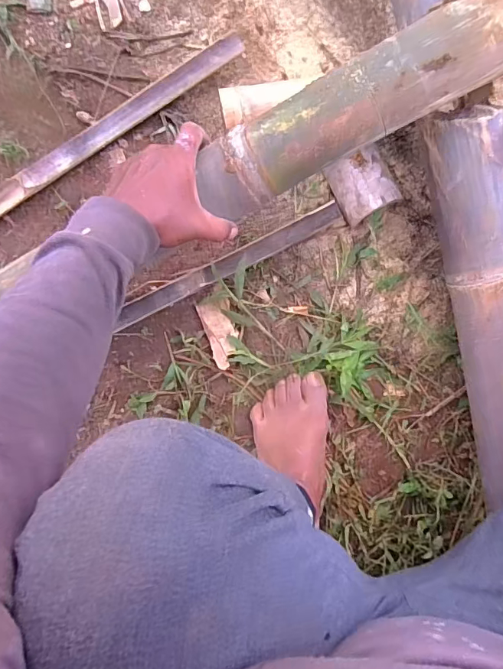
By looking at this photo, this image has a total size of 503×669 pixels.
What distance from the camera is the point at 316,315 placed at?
0.597 m

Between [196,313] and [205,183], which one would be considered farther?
[196,313]

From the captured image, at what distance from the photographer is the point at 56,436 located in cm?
31.9

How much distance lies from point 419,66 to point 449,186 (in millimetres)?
130

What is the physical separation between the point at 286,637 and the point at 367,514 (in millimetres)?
360

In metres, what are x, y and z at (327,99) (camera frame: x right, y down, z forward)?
(0.068, -0.211, 0.377)

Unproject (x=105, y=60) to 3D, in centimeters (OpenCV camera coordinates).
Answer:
(-21.6, -40.7, 64.5)

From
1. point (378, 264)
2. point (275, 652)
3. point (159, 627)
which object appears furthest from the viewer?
point (378, 264)

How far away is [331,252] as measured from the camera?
601 millimetres

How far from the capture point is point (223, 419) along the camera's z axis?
2.054ft

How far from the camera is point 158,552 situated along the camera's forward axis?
20.9 cm

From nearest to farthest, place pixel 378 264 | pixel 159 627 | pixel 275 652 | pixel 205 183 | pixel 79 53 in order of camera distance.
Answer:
1. pixel 159 627
2. pixel 275 652
3. pixel 205 183
4. pixel 378 264
5. pixel 79 53

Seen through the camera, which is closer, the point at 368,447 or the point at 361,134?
the point at 361,134

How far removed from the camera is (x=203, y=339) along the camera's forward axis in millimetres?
629

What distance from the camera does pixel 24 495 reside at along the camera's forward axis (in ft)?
0.902

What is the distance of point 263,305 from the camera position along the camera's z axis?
61.2cm

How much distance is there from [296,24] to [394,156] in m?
0.247

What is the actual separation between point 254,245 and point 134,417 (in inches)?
11.67

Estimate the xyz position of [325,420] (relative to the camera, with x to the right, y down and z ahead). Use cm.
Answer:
(9.7, 10.9, 58.0)

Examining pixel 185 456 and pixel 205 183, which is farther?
pixel 205 183

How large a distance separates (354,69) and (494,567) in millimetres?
468

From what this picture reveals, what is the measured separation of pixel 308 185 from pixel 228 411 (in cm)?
33.5

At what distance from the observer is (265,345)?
61.6 cm
